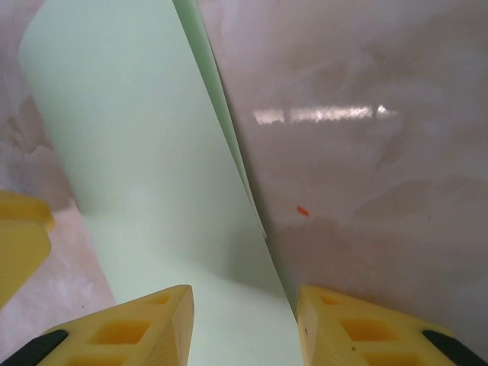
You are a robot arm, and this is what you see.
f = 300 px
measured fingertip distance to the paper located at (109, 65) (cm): 9.9
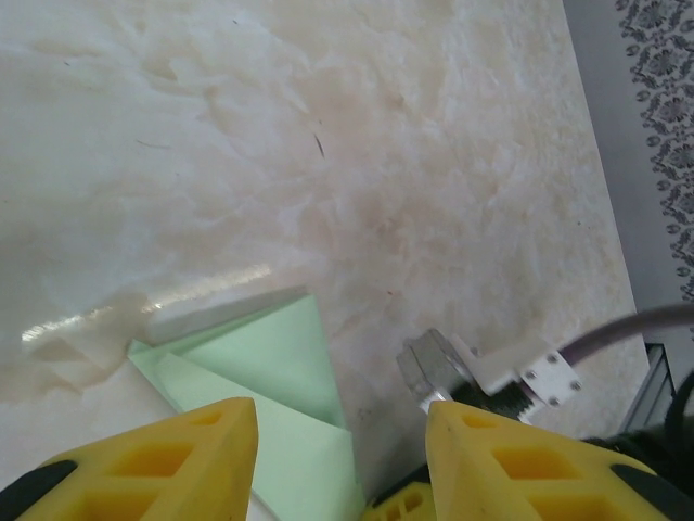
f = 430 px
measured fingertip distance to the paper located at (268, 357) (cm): 10.2
